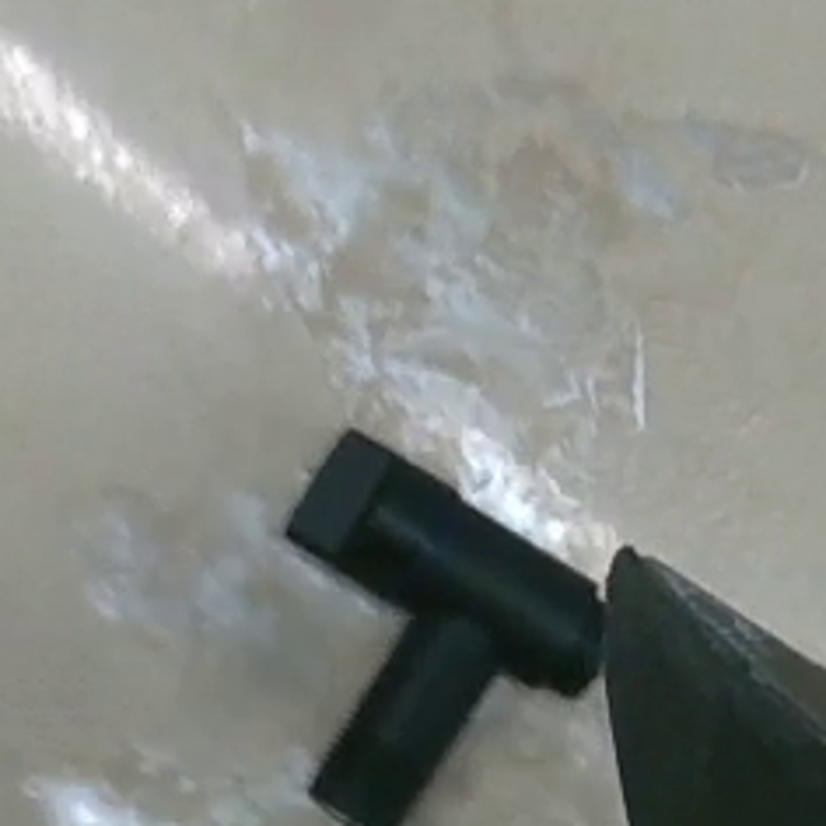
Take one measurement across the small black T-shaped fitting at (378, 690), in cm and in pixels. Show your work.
Actual size ≈ 6.0 cm
Opposite edges: (313, 788), (491, 520)
Size in pixels = √((491 − 313)² + (788 − 520)²) = 322 px
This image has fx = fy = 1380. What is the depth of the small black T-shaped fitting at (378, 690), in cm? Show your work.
Depth = focal length × actual size / size in pixels = 1380 × 6.0 / 322 = 25.7 cm
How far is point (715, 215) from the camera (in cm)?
28.1
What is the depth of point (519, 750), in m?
0.27
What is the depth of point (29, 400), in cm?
28.4
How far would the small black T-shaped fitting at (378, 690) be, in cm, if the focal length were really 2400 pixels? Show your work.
Depth = focal length × actual size / size in pixels = 2400 × 6.0 / 322 = 44.7 cm
